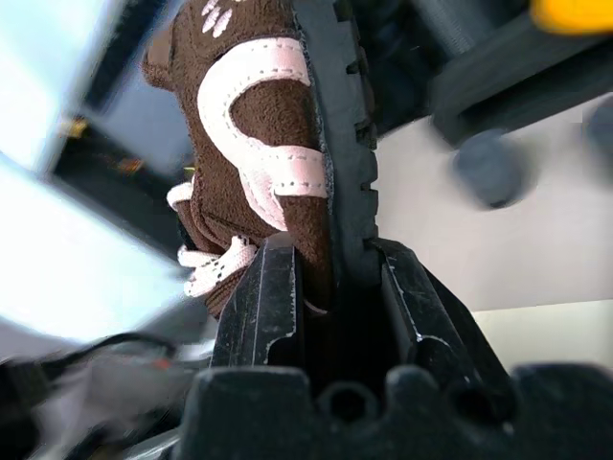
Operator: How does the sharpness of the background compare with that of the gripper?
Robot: The background is much blurrier than the gripper.
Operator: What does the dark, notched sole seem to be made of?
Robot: Rubber
Operator: Give an estimate of the distance between the spot at [234, 39] and the spot at [276, 374]. (in centimetres) A rough figure will do.
Robot: 8 cm
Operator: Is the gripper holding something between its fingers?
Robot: Yes, it is gripping an item of footwear.
